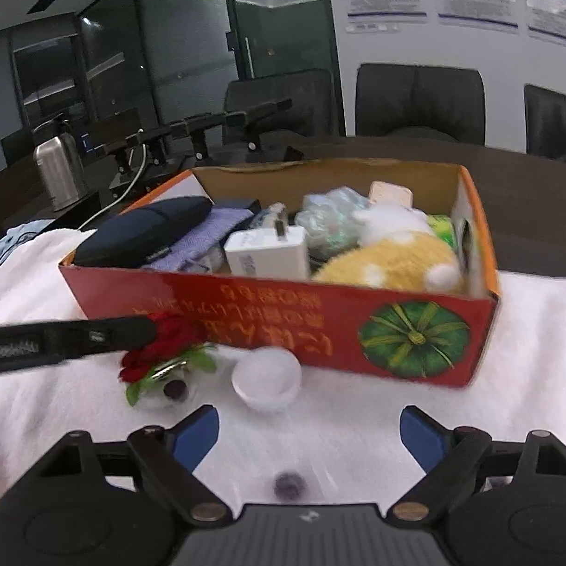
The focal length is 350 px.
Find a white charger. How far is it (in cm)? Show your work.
Position in the image: (269, 255)
Endpoints: (224, 245), (307, 251)
Size in pixels = sqrt((307 - 224)^2 + (251 - 245)^2) = 83 px
Actual size ≈ 5.9 cm
Distance from the camera = focal length * actual size / size in pixels = 350 * 5.9 / 83 = 24.9 cm
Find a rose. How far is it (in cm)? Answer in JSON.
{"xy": [161, 348], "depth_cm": 18.6}
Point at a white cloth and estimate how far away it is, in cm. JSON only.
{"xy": [565, 387], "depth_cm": 17.7}
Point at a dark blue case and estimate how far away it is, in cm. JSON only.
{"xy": [143, 233], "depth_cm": 23.8}
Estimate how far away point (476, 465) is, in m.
0.073
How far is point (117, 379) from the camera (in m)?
0.227
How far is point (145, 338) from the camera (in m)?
0.169
